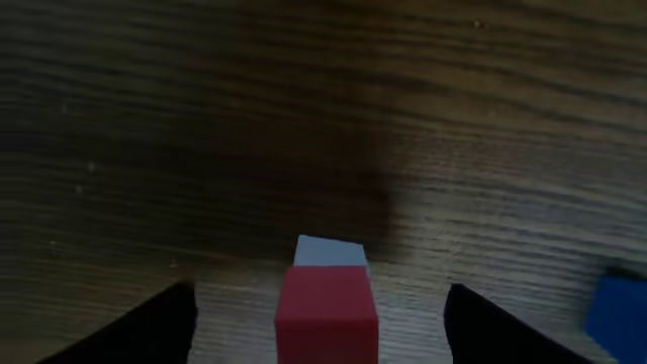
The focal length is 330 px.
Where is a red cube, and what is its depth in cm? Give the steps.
Pixel: (328, 315)
Endpoints: (276, 314), (376, 314)
Size in the image = 376 - 276 = 100 px
Physical size ≈ 2.5 cm
Distance from the camera = focal length · physical size / size in the image = 330 · 2.5 / 100 = 8.2 cm
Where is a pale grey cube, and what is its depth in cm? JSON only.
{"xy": [331, 251], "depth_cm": 12.1}
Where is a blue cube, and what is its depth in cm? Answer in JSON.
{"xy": [617, 313], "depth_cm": 12.3}
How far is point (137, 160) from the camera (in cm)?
12.5
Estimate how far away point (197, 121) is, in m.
0.122
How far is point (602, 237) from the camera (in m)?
0.129
